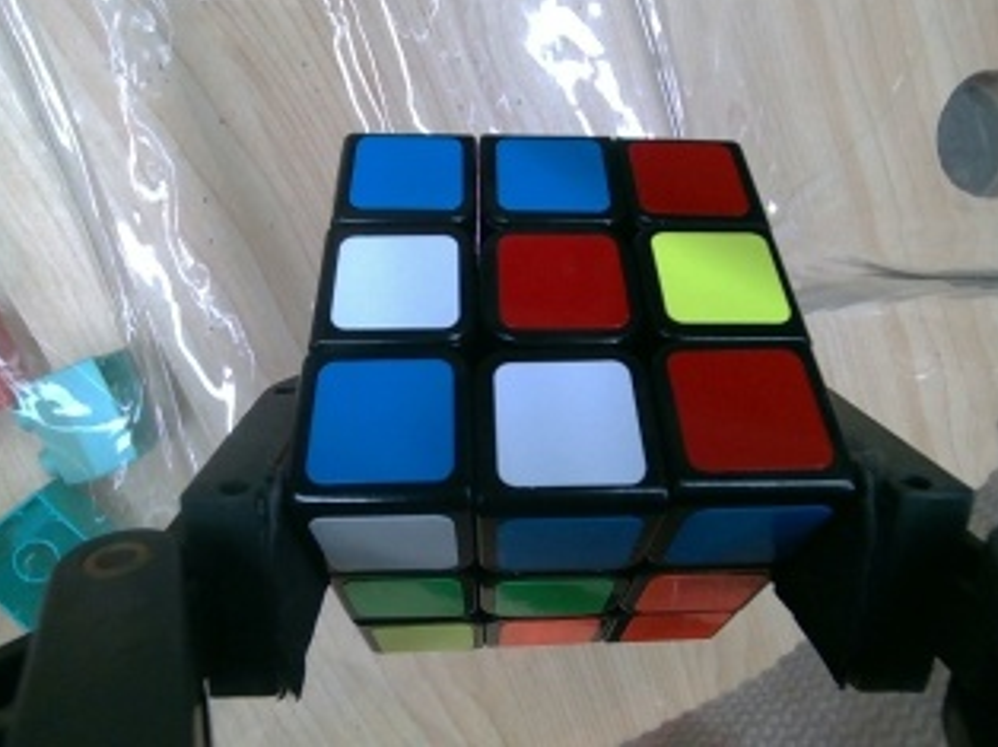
Operator: Wider than 1 inch? I mean the colour cube @ (567, 468).
A: Yes
B: No
Robot: A
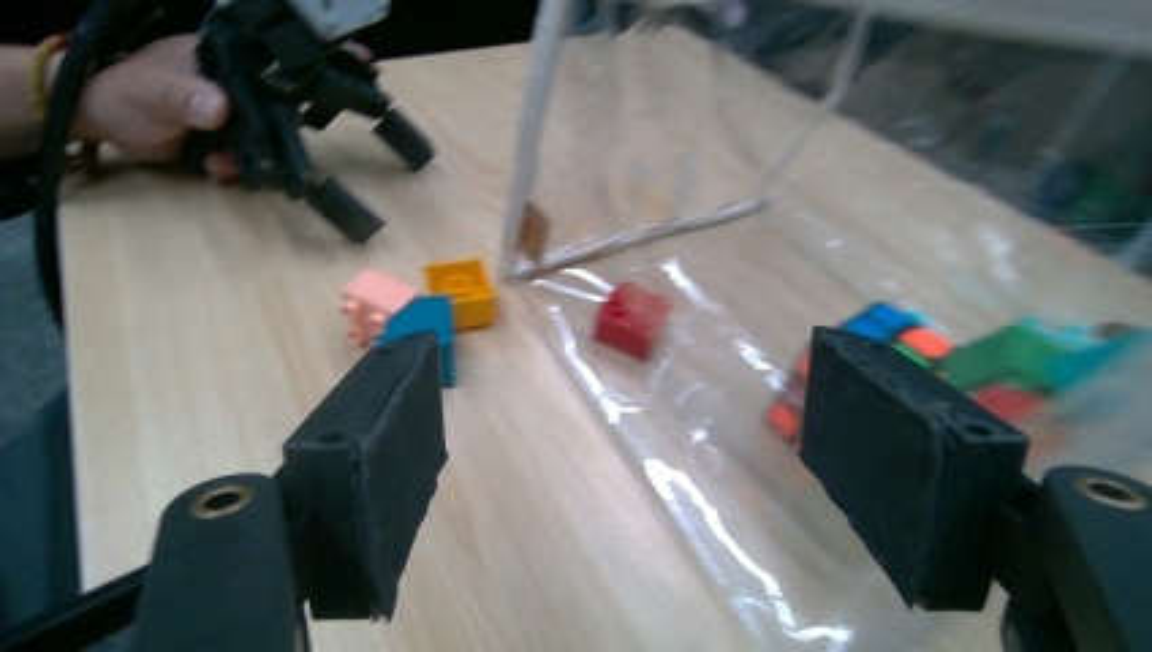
Operator: Wider than 2 inches? I mean the red block @ (634, 311).
A: No
B: Yes
Robot: A
